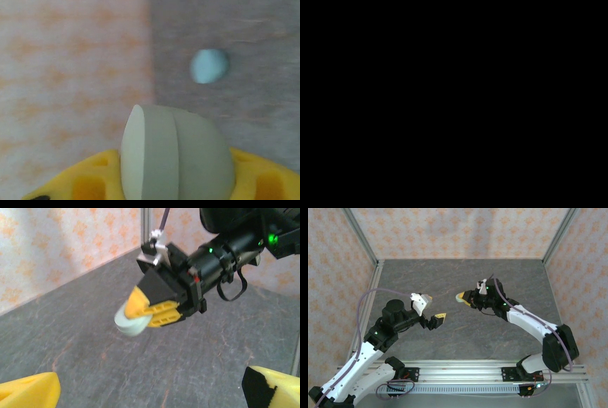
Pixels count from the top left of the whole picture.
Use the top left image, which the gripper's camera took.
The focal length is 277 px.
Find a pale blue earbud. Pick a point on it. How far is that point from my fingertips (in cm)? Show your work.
Where the fingertips would meet: at (178, 163), depth ≈ 9.3 cm
Pale blue earbud: at (209, 66), depth ≈ 38.4 cm
Ahead = object depth - fingertip depth = 38.4 - 9.3 = 29.1 cm
Right of the fingertips ≈ 4.4 cm
Down from the fingertips ≈ -2.6 cm
Total distance = √(ahead² + right² + down²) = √(29.1² + 4.4² + (-2.6)²) = 29.5 cm
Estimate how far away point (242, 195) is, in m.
0.06
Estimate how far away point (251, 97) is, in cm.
34.6
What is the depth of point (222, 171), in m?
0.07
